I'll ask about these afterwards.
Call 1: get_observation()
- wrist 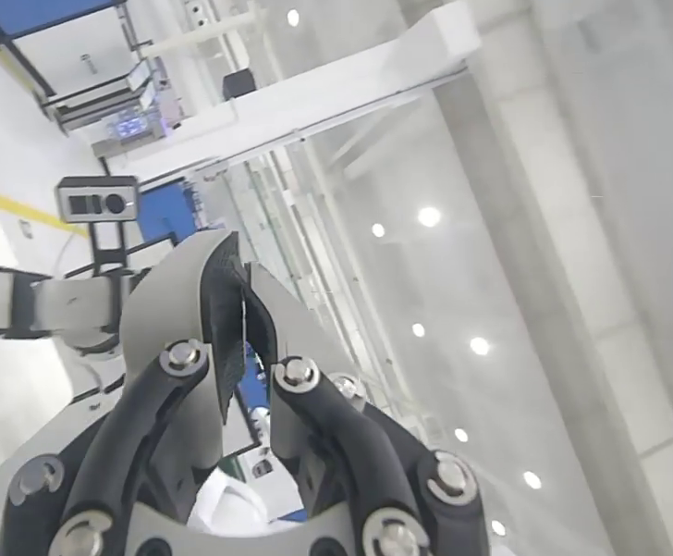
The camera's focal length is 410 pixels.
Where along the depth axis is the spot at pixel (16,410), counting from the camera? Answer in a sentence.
Its depth is about 42 centimeters.

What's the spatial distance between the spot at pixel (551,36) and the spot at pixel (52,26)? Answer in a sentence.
It's about 307 centimeters.

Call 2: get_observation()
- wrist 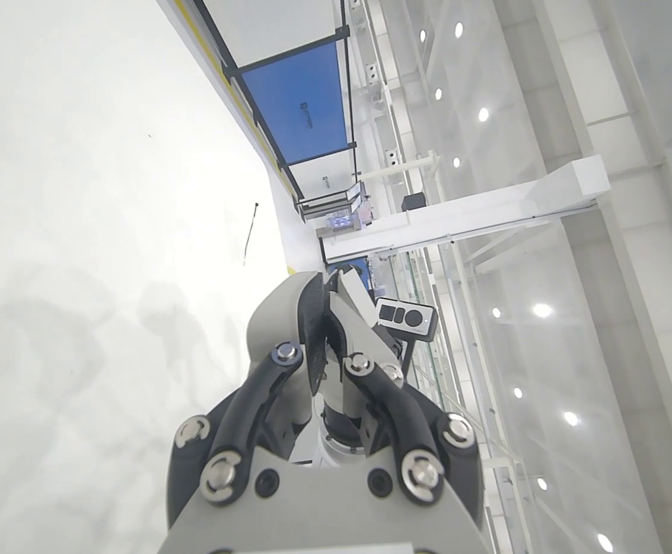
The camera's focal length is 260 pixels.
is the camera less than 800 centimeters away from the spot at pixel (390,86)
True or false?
True

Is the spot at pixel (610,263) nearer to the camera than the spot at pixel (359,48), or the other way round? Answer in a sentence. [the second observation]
That's the spot at pixel (610,263).

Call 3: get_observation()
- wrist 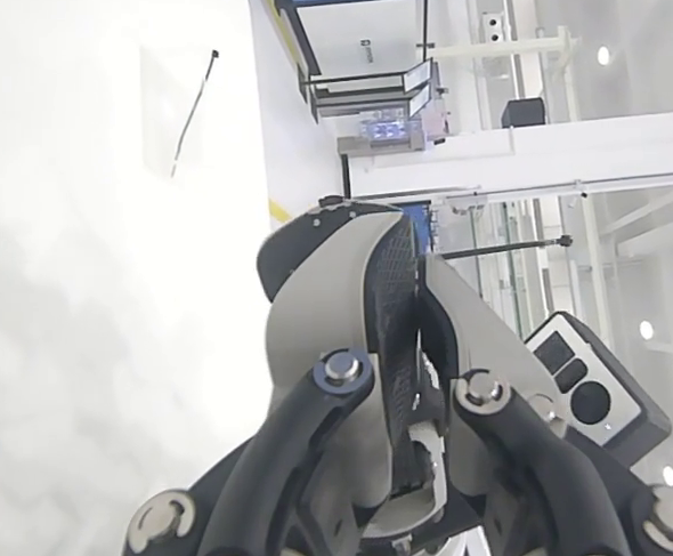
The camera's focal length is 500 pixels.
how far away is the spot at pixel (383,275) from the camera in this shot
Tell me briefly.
Close to 10 centimeters.

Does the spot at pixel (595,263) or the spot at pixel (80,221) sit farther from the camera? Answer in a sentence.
I think the spot at pixel (595,263).

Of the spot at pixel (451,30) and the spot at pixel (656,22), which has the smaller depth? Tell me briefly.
Going with the spot at pixel (656,22).

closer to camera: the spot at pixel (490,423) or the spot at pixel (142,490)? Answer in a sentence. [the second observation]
The spot at pixel (142,490) sits closer.

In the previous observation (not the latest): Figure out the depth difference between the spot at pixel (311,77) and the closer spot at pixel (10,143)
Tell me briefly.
by 165 centimeters

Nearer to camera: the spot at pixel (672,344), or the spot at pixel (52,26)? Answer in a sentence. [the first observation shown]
It's the spot at pixel (52,26).

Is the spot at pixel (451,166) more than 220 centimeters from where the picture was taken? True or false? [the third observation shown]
True

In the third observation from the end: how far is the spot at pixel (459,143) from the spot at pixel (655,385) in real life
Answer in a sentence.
The distance is about 202 centimeters.

